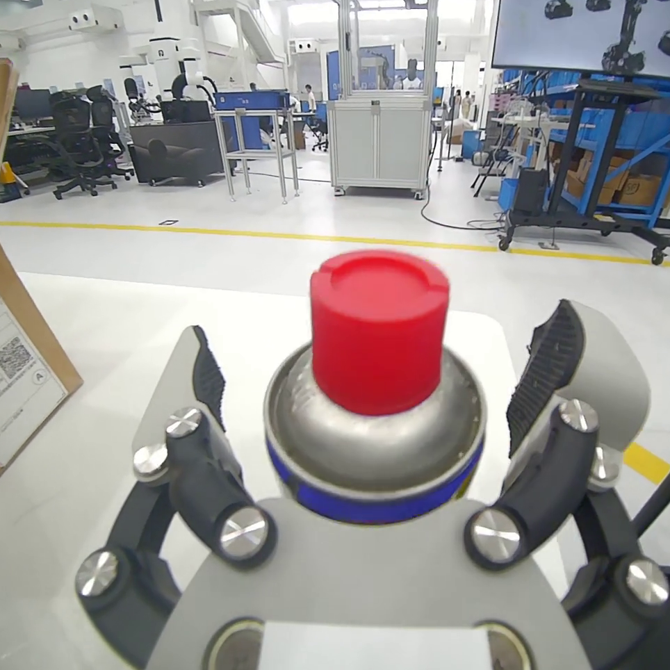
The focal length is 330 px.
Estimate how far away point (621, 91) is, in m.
1.853
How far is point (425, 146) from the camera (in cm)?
310.9
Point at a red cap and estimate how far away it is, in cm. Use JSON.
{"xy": [374, 342], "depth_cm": 6.6}
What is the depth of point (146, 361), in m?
0.330
